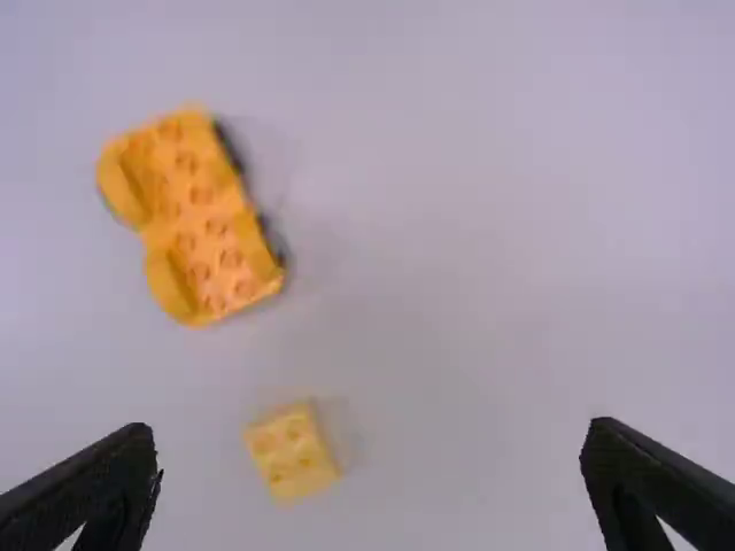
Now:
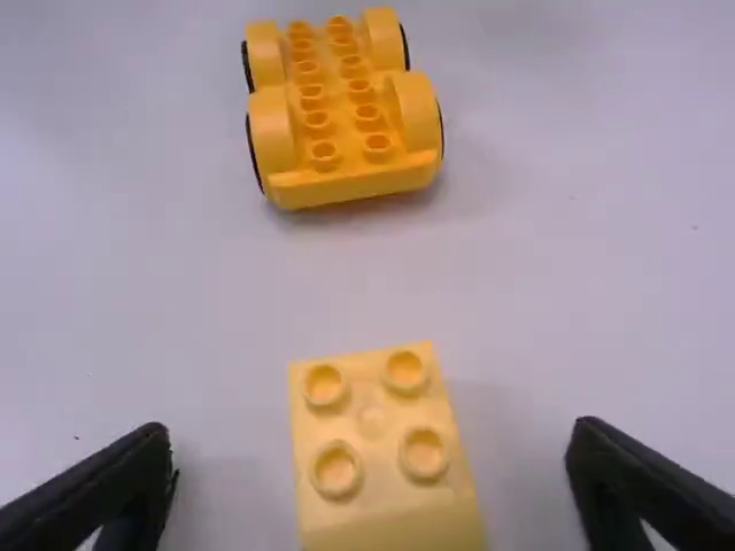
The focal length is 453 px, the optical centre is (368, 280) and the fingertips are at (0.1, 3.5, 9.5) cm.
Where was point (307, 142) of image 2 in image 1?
[194, 291]
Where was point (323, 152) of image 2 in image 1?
[207, 297]
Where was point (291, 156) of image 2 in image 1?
[187, 309]
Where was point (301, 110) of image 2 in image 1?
[179, 264]
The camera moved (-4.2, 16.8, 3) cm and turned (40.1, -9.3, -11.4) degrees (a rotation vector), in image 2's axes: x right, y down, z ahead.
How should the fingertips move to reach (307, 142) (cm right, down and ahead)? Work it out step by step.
Match in image 1: (194, 291)
Lens distortion: small
Without the rotation = (194, 291) rotated by (-40.1, 9.3, 11.4) degrees = (204, 623)
Disparity in y = 623 − 142 = 481 px
Pixels from centre = 623 − 280 = 343 px
Depth = (focal length × move down − pixels from centre × move ahead) ÷ disparity = (453 × 16.8 − 343 × 3) ÷ 481 = (7610.4 − 1029) ÷ 481 = 6581.4 ÷ 481 = 13.7 cm
Right of the camera = (x − centre x) × depth ÷ focal length = (307 − 368) × 13.7 ÷ 453 = -1.8 cm
Down from the camera = (y − centre y) × depth ÷ focal length = (142 − 280) × 13.7 ÷ 453 = -4.2 cm
Offset = (right, down, depth) − fingertips = (-1.8, -4.2, 13.7) − (0.1, 3.5, 9.5) = (-1.9, -7.7, 4.2) cm
Between the fingers? no
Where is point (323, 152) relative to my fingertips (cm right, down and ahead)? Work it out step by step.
Match in image 1: (207, 297)
Lens distortion: small
Without the rotation = (207, 297) rotated by (-40.1, 9.3, 11.4) degrees = (215, 637)
Disparity in y = 637 − 152 = 485 px
Pixels from centre = 637 − 280 = 357 px
Depth = (focal length × move down − pixels from centre × move ahead) ÷ disparity = (453 × 16.8 − 357 × 3) ÷ 485 = (7610.4 − 1071) ÷ 485 = 6539.4 ÷ 485 = 13.5 cm
Right of the camera = (x − centre x) × depth ÷ focal length = (323 − 368) × 13.5 ÷ 453 = -1.3 cm
Down from the camera = (y − centre y) × depth ÷ focal length = (152 − 280) × 13.5 ÷ 453 = -3.8 cm
Offset = (right, down, depth) − fingertips = (-1.3, -3.8, 13.5) − (0.1, 3.5, 9.5) = (-1.4, -7.3, 4.0) cm
Between the fingers? no
